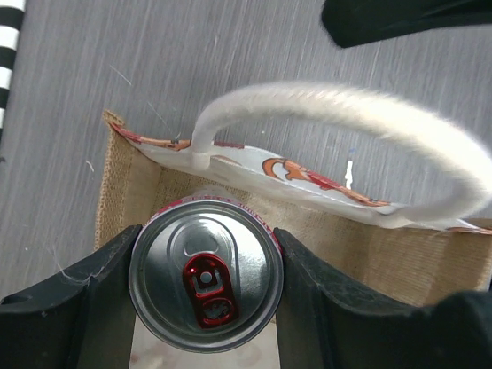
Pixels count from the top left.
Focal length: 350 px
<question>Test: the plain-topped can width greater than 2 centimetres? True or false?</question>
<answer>true</answer>
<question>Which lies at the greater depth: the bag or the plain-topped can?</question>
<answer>the bag</answer>
